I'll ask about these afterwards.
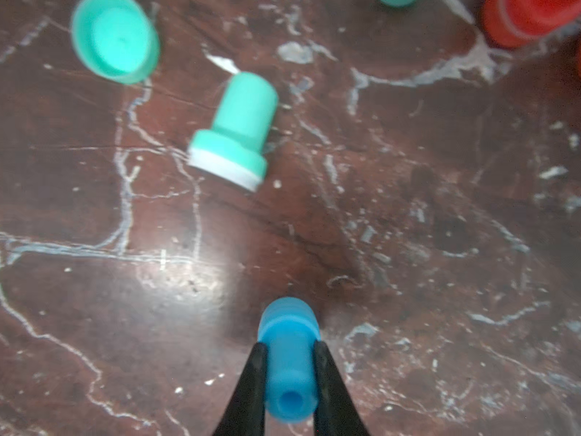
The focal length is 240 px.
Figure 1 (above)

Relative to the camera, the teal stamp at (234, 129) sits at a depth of seventy-nine millimetres.
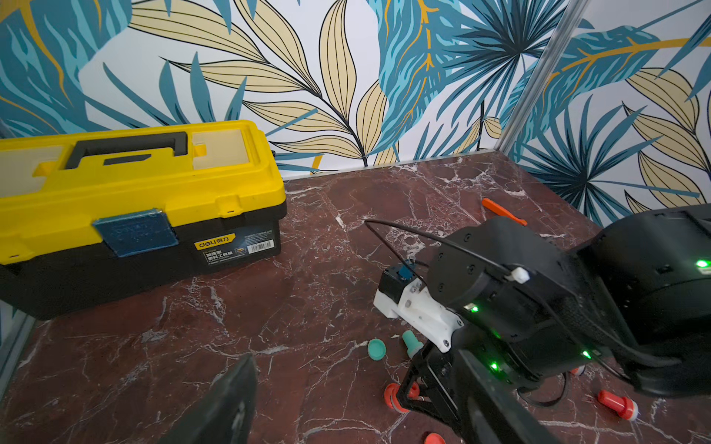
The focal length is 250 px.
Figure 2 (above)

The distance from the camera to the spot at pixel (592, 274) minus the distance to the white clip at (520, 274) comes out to thirty-two millimetres.
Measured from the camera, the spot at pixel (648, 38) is five hundred fifty-four millimetres away.
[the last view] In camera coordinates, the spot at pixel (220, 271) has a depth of four hundred twenty-six millimetres.
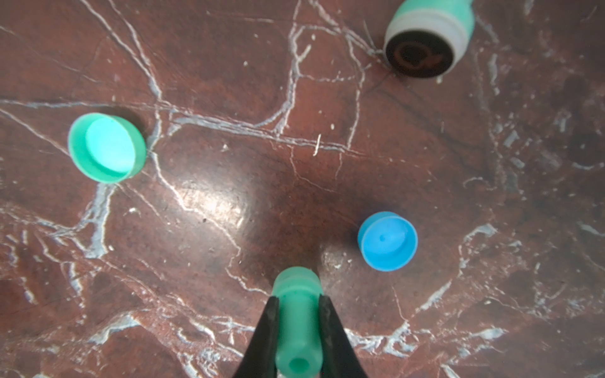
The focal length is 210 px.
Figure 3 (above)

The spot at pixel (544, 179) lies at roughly one hundred four millimetres from the camera.
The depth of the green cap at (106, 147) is ninety-two millimetres.
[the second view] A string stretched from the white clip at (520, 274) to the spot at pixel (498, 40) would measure seven hundred forty millimetres.
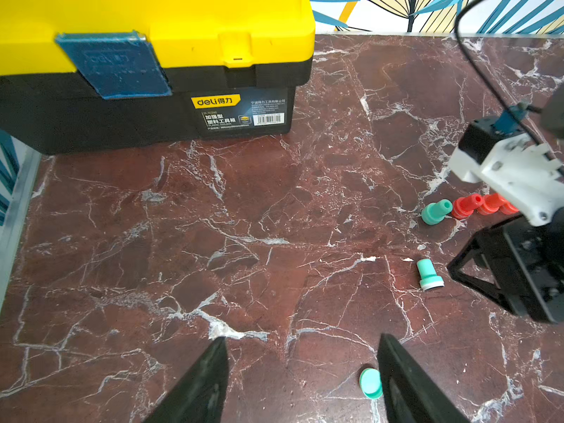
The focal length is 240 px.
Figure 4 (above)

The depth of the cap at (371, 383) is two hundred fifty-five millimetres.
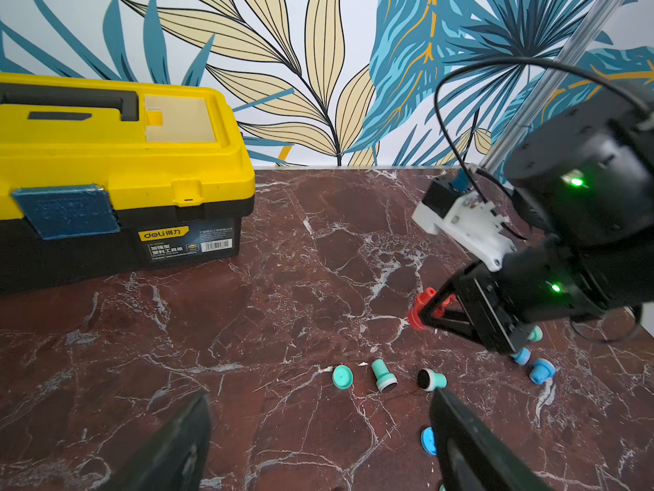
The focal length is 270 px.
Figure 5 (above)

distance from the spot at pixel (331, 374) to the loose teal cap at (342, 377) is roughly fifteen millimetres
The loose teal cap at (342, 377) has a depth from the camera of three hundred sixty-one millimetres.
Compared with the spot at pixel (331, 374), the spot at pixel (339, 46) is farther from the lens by one hundred forty-two millimetres.
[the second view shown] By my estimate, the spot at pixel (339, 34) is four hundred ninety-six millimetres from the camera.
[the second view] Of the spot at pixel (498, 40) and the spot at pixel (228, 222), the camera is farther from the spot at pixel (498, 40).
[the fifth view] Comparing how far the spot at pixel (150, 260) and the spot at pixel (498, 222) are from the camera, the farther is the spot at pixel (150, 260).
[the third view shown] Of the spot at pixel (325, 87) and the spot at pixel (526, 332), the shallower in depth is the spot at pixel (325, 87).
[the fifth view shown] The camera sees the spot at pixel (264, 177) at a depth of five hundred seventy millimetres.
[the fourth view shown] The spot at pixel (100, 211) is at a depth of three hundred twenty millimetres.
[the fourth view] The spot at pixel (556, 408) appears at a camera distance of two hundred forty-nine millimetres.
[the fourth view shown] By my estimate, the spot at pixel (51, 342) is two hundred seventy-three millimetres from the camera.
